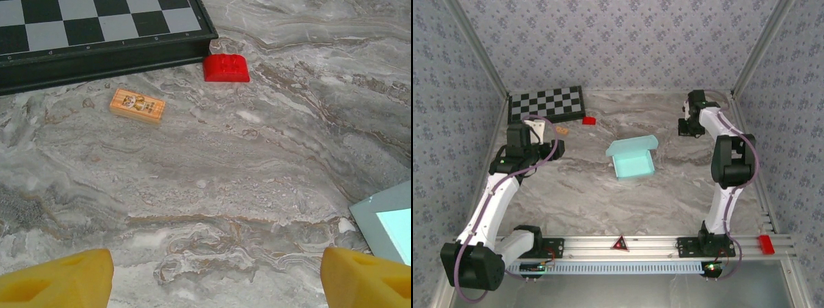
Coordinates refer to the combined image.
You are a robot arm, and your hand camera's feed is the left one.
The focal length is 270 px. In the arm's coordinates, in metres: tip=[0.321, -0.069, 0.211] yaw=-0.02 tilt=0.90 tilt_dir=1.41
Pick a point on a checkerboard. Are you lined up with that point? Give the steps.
Checkerboard: pixel (93, 32)
Spot straight below the gripper: (181, 281)
Offset right in the picture ≈ -0.122 m
Offset up in the picture ≈ 0.266 m
Picture right, in the arm's axes = (cos(yaw), sin(yaw)) = (cos(-0.02), sin(-0.02)) = (1.000, -0.020)
Picture up, in the arm's axes = (-sin(yaw), cos(yaw)) = (0.020, 1.000)
Move = offset right × picture right + offset up × picture up = -0.122 × (1.000, -0.020) + 0.266 × (0.020, 1.000) = (-0.117, 0.268) m
Goal = tip + move = (0.321, -0.069) + (-0.117, 0.268) = (0.204, 0.199) m
Distance to move = √((-0.117)² + 0.268²) = 0.292 m
Lined up (within 0.02 m)? 0.292 ≥ 0.02, so no
